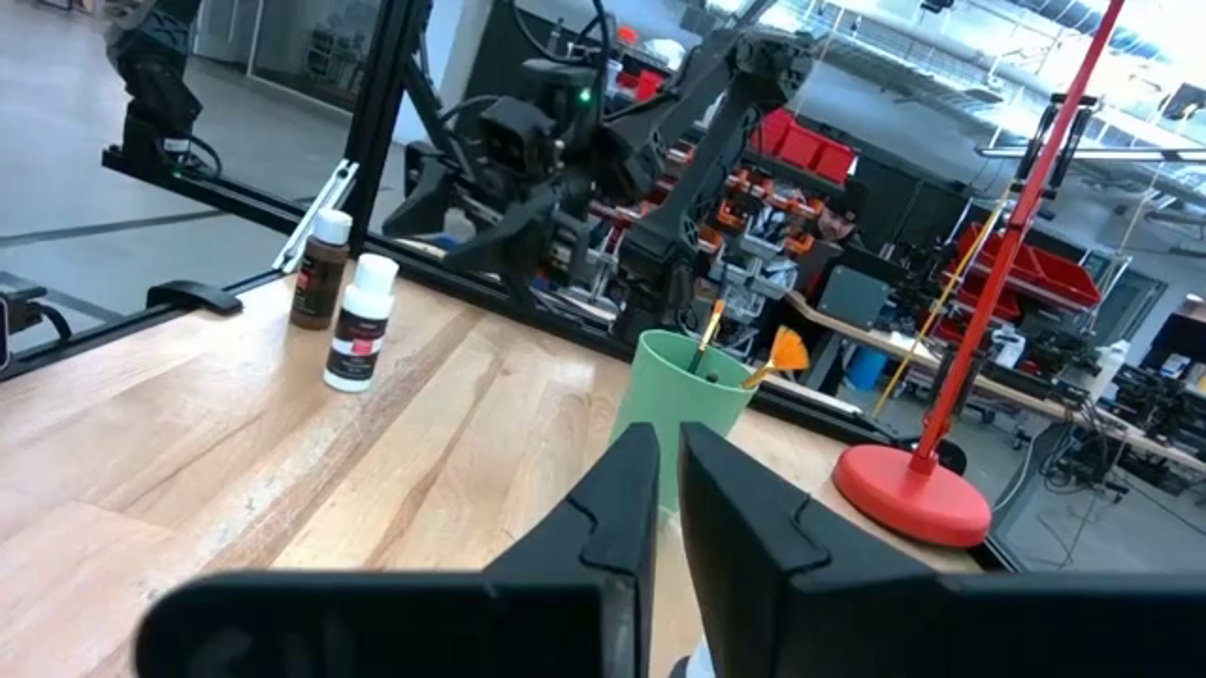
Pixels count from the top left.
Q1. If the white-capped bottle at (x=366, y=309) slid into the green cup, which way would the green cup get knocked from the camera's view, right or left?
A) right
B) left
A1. A

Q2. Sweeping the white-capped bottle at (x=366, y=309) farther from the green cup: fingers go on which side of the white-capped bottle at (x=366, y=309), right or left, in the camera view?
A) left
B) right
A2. B

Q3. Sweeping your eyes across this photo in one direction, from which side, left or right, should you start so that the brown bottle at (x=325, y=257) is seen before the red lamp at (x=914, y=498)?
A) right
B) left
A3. B

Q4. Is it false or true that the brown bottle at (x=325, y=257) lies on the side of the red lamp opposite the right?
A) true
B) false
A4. A

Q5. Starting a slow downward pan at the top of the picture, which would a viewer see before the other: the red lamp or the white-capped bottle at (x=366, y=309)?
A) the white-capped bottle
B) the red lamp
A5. A

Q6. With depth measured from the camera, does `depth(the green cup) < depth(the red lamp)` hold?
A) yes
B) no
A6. A

